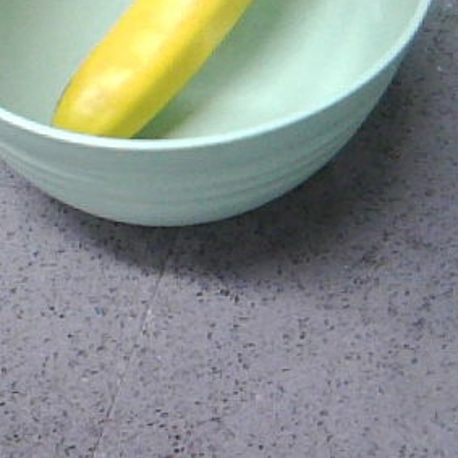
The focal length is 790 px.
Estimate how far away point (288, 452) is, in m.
0.300
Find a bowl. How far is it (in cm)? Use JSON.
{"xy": [295, 80], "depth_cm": 37.3}
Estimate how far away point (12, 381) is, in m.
0.323
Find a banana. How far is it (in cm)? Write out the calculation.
Location: (186, 8)
Endpoints: (124, 14), (195, 72)
Apparent span = √((195 − 124)² + (72 − 14)²) = 92 px
Real span ≈ 3.9 cm
Depth = focal length × real span / apparent span = 790 × 3.9 / 92 = 33.5 cm
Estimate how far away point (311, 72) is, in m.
0.368
